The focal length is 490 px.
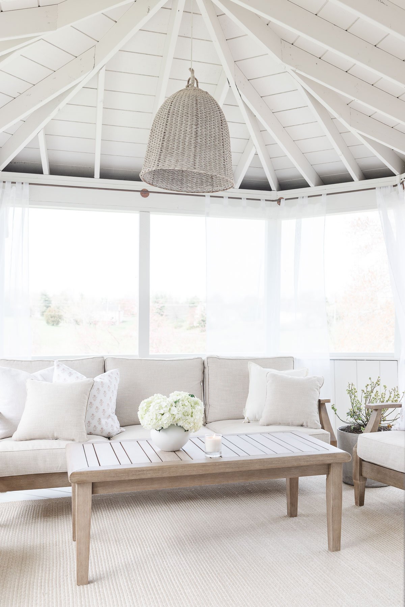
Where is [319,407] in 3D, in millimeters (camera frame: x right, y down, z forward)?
(886, 791, 3729)

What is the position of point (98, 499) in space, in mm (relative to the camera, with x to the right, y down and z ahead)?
(-712, 1343, 3369)

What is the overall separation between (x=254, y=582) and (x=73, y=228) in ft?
11.6

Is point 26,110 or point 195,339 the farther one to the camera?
point 195,339

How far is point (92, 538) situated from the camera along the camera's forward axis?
274cm

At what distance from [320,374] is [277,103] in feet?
8.00

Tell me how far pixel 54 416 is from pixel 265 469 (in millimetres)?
1373

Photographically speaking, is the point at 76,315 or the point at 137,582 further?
the point at 76,315

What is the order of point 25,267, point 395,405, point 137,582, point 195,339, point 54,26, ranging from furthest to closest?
1. point 195,339
2. point 25,267
3. point 395,405
4. point 54,26
5. point 137,582

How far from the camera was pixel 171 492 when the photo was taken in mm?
3529

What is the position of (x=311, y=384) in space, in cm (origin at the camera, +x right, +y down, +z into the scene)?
(82, 60, 368)

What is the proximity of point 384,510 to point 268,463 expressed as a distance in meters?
1.15

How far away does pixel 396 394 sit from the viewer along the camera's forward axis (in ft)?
12.2

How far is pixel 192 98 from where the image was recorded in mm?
2500

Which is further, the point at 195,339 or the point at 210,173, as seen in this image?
the point at 195,339

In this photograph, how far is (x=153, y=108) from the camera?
394cm

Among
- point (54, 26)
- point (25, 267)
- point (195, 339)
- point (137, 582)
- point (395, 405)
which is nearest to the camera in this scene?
point (137, 582)

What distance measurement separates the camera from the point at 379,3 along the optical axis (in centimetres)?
252

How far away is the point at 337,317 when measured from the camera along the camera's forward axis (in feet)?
16.3

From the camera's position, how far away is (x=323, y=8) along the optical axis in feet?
8.87

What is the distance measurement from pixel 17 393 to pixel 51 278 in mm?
1642

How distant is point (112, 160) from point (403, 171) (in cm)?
266

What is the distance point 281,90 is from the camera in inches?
147
